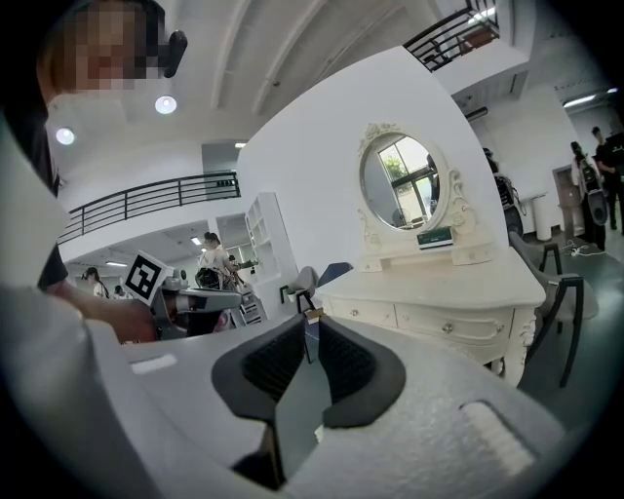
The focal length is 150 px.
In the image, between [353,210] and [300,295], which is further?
[300,295]

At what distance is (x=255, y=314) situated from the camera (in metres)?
2.184

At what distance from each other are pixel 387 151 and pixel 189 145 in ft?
17.877

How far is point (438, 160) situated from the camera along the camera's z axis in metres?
0.511

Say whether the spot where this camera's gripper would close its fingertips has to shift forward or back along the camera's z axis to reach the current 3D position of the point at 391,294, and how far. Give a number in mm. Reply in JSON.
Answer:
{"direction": "forward", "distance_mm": 411}

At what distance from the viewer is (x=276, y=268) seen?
6.987 ft

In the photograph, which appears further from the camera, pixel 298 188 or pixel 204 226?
pixel 204 226

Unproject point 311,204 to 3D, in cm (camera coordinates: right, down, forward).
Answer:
(-0.7, -41.5, 138.2)

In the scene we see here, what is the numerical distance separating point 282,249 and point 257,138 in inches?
75.82

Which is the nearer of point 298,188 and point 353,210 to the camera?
point 353,210

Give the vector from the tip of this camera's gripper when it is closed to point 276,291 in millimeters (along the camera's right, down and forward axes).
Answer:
(-442, 505, 1675)

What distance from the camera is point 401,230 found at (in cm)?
76.0

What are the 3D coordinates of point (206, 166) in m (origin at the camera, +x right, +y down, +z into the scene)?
(-3.428, -2.632, 3.826)

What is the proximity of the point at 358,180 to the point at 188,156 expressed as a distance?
5.081m

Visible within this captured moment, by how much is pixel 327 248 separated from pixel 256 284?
1.031 metres

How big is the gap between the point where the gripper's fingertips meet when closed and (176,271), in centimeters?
25.7

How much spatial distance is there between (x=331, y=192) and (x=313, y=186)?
0.771 ft

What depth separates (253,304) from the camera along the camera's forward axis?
218.6 centimetres

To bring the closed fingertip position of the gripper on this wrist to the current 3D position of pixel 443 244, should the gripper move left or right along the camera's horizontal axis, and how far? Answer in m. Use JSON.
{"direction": "right", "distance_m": 0.580}

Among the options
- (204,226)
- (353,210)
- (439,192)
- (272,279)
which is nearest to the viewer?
(439,192)

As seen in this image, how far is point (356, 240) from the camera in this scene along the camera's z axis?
41.96 inches

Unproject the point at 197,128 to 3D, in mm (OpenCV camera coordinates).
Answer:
(-3615, -3763, 3175)

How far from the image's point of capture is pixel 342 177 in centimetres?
100.5

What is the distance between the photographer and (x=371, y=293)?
1.949 ft

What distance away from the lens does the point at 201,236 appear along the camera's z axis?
4068mm

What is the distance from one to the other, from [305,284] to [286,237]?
0.696 m

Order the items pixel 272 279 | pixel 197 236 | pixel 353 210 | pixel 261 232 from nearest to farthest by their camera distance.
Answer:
pixel 353 210, pixel 272 279, pixel 261 232, pixel 197 236
